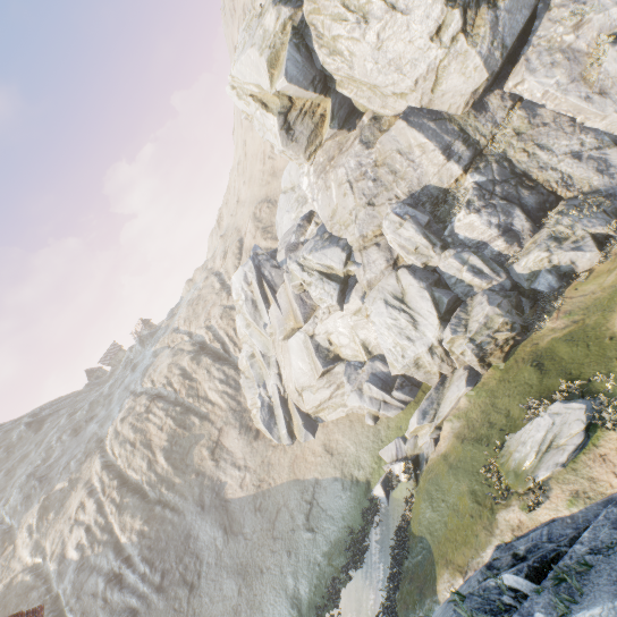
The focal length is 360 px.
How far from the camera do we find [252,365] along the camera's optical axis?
3456 centimetres

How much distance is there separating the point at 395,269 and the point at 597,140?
11004 millimetres

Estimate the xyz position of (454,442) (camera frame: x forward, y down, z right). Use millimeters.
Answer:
(16827, 6284, 6724)

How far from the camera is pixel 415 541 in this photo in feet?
52.0

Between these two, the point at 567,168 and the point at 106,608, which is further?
the point at 106,608

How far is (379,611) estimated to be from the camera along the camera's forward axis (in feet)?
50.9

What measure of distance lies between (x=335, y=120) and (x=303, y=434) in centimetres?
2250

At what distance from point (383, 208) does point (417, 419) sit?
13.0 m

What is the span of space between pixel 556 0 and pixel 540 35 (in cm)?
139

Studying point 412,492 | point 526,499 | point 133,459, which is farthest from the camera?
point 133,459

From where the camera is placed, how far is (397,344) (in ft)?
70.9

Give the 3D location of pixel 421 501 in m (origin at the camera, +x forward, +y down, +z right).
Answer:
(16.40, 8.90, 5.14)

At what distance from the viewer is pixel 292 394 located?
95.5ft

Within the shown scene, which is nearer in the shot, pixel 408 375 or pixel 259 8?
pixel 408 375

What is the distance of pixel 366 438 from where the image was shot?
75.5 ft

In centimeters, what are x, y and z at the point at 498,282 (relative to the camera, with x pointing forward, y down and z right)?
(1916, -123, 968)

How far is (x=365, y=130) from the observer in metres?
24.6

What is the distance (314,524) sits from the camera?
72.1 feet

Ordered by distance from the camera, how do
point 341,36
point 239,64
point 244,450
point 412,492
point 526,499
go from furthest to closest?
1. point 244,450
2. point 239,64
3. point 341,36
4. point 412,492
5. point 526,499

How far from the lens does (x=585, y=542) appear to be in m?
3.59

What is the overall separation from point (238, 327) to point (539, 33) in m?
30.0

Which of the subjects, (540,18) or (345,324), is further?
(345,324)

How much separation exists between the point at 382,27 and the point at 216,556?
34.9 m
